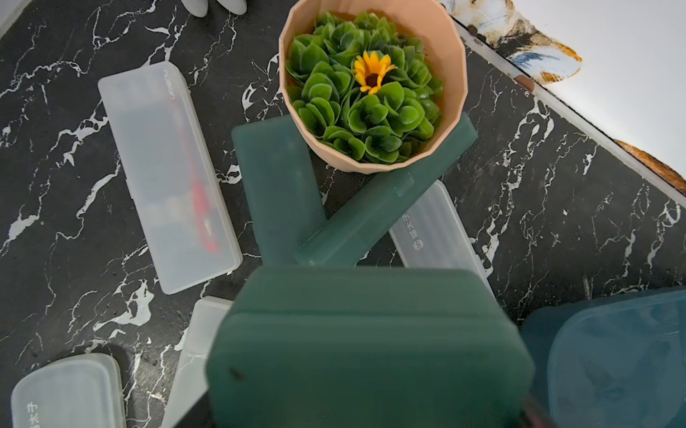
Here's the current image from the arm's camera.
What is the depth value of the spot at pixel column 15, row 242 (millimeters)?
Depth: 300 millimeters.
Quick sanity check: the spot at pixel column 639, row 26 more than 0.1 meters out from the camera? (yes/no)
yes
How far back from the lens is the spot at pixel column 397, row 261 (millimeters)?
Maybe 329 millimeters.
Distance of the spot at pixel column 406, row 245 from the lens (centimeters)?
32.3 centimeters.
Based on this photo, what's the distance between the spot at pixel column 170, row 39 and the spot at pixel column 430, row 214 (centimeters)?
Roughly 31.8 centimeters.
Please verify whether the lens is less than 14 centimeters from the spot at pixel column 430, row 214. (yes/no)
no
